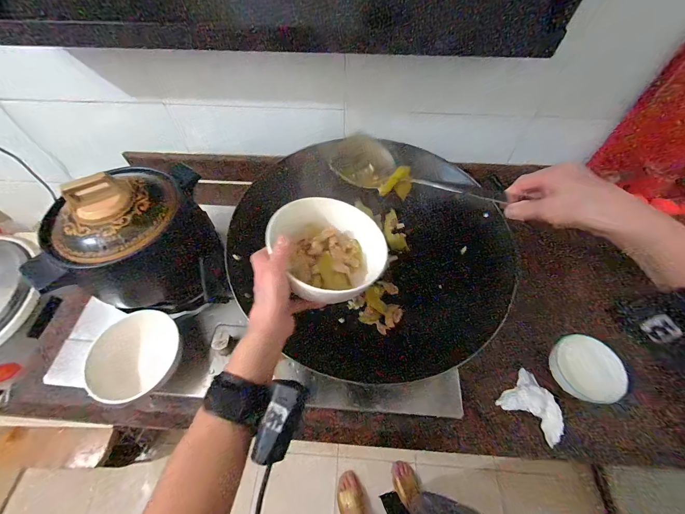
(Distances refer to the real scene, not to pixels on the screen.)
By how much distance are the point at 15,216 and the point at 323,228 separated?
1384mm

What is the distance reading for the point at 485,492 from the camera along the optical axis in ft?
3.59

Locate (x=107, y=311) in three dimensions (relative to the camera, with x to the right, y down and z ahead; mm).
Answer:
(-509, 119, 631)

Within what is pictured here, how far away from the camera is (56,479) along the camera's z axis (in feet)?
3.67

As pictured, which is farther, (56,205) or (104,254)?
(56,205)

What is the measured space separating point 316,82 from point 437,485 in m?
1.45

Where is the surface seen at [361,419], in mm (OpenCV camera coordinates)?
(35, 290, 519)

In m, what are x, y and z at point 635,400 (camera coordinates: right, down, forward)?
(0.439, 0.215, 0.437)

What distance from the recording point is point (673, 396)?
1.284 feet

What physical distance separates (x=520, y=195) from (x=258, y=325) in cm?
33.3

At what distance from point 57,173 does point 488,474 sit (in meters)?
1.77

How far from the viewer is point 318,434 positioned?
50.2 cm

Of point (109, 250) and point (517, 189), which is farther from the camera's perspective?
point (109, 250)

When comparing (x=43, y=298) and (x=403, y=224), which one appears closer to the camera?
(x=403, y=224)

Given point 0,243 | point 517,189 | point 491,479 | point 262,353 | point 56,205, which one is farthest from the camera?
point 491,479

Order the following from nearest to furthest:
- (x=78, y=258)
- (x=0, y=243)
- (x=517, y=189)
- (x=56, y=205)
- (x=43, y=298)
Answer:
(x=517, y=189), (x=78, y=258), (x=56, y=205), (x=43, y=298), (x=0, y=243)

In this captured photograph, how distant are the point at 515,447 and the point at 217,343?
0.55 m

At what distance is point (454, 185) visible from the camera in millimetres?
569

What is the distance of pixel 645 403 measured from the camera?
42.5 centimetres

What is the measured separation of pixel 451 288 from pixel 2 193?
4.996ft

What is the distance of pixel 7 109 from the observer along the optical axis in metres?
0.72

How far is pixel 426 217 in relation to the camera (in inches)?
23.58

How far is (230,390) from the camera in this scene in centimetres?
27.8
